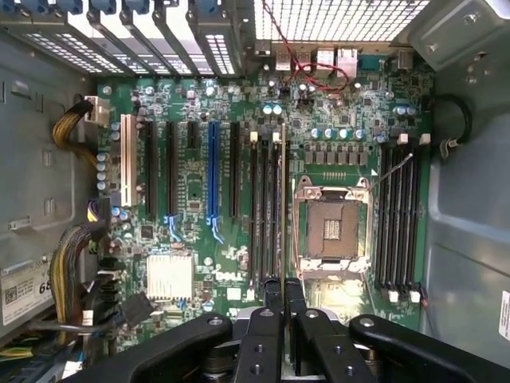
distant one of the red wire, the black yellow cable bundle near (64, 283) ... red wire
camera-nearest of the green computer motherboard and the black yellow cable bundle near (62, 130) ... black yellow cable bundle
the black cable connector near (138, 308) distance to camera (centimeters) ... 27
